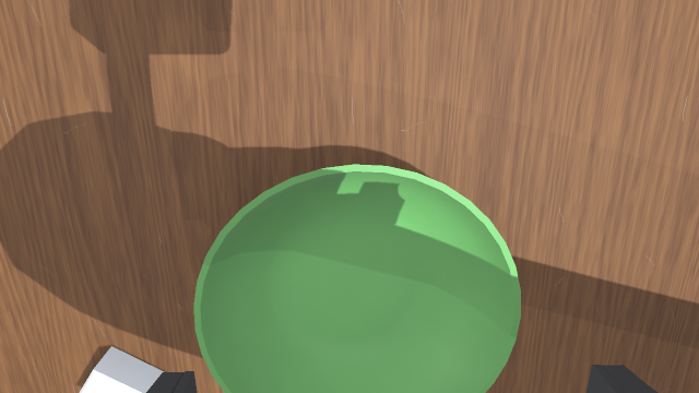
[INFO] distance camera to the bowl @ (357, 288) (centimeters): 23.0
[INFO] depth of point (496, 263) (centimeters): 19.9
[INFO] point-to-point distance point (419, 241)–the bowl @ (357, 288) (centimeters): 4.3
